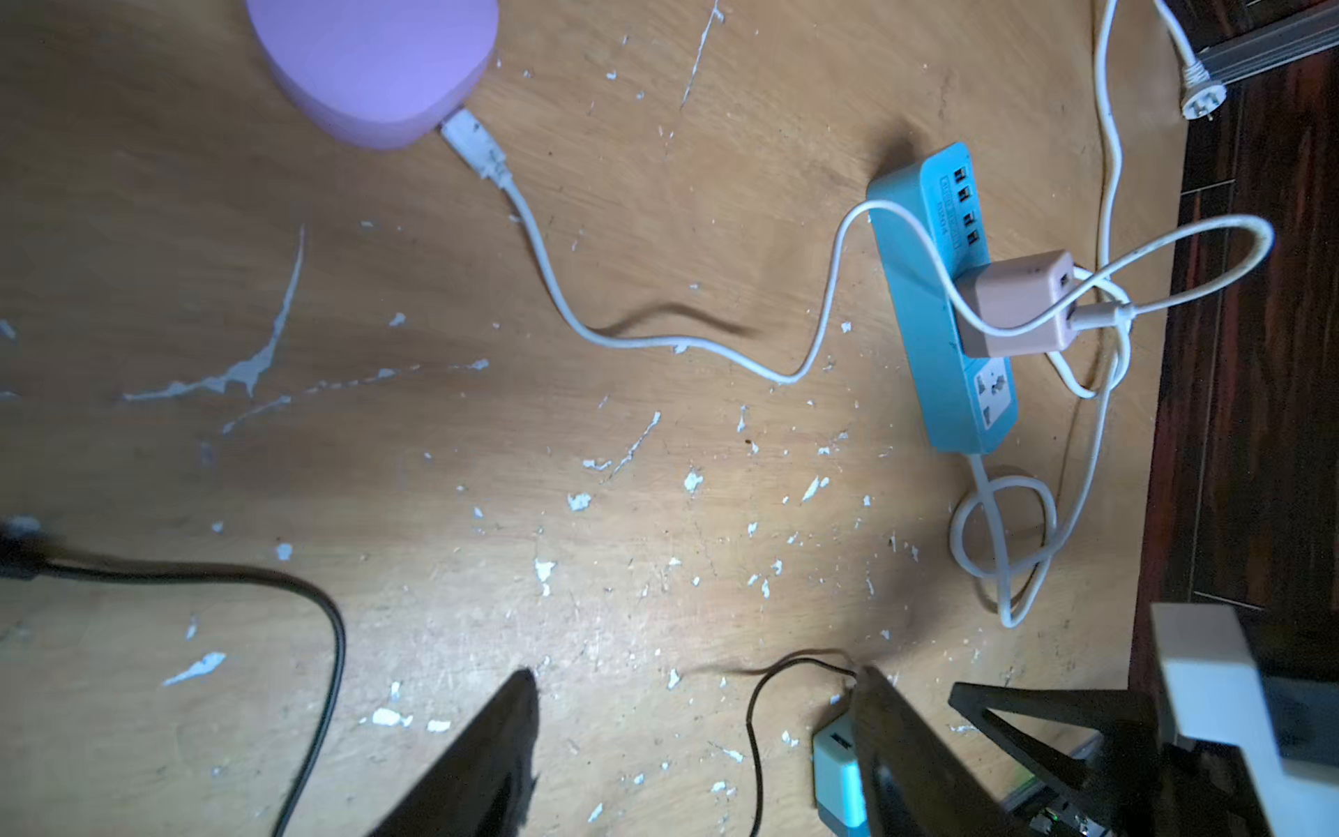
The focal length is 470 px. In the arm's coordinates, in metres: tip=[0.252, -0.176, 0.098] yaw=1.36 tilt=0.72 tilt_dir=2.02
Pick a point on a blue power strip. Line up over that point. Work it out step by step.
Blue power strip: pixel (935, 347)
Going straight down, the gripper lands at: (544, 565)
Gap right in the picture ≈ 0.211 m
Gap up in the picture ≈ 0.081 m
Picture right, in the arm's axes = (cos(yaw), sin(yaw)) = (cos(1.36), sin(1.36)) = (0.209, 0.978)
Picture up, in the arm's axes = (-sin(yaw), cos(yaw)) = (-0.978, 0.209)
Move = gap right * picture right + gap up * picture up = 0.211 * (0.209, 0.978) + 0.081 * (-0.978, 0.209) = (-0.035, 0.223) m
New position = tip + move = (0.252, -0.176) + (-0.035, 0.223) = (0.217, 0.047) m
Distance to move = sqrt((-0.035)^2 + 0.223^2) = 0.226 m
Lined up already (within 0.02 m)? 0.226 >= 0.02, so no
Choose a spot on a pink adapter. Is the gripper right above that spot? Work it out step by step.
Pink adapter: pixel (1015, 304)
Going straight down, the gripper lands at: (544, 565)
Gap right in the picture ≈ 0.202 m
Gap up in the picture ≈ 0.096 m
Picture right, in the arm's axes = (cos(yaw), sin(yaw)) = (cos(1.36), sin(1.36)) = (0.209, 0.978)
Picture up, in the arm's axes = (-sin(yaw), cos(yaw)) = (-0.978, 0.209)
Move = gap right * picture right + gap up * picture up = 0.202 * (0.209, 0.978) + 0.096 * (-0.978, 0.209) = (-0.052, 0.218) m
New position = tip + move = (0.252, -0.176) + (-0.052, 0.218) = (0.200, 0.042) m
Distance to move = sqrt((-0.052)^2 + 0.218^2) = 0.224 m
Lined up (within 0.02 m)? 0.224 >= 0.02, so no
